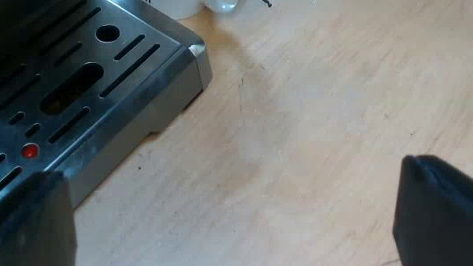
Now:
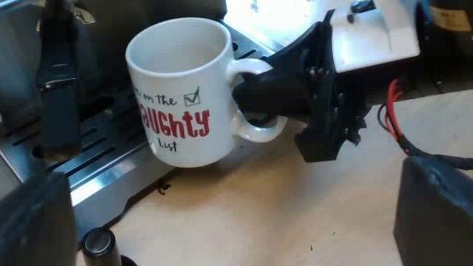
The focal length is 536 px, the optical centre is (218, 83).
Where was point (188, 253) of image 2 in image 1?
out of view
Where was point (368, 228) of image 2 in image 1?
[308, 262]
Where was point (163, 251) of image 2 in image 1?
out of view
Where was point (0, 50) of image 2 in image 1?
out of view
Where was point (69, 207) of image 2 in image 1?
on the gripper
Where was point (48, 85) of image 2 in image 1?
out of view
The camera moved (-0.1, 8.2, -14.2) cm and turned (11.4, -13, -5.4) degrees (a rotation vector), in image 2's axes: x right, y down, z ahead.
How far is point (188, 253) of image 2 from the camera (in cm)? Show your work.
Match in image 1: out of view, so can't triangulate
Depth ≈ 45.4 cm
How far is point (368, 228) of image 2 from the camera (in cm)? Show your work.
Match in image 1: (308, 262)
Lens distortion: small
Without the rotation = (308, 262) rotated by (-11.4, 13, 5.4) degrees = (430, 424)
Shift in y = 424 - 228 = 196 px
Pixels from centre = 424 - 83 = 341 px
Depth = (focal length · move down - pixels from centre · move ahead) / shift = (536 · 8.2 - 341 · (-14.2)) / 196 = (4395.2 - (-4842.2)) / 196 = 9237.4 / 196 = 47.1 cm
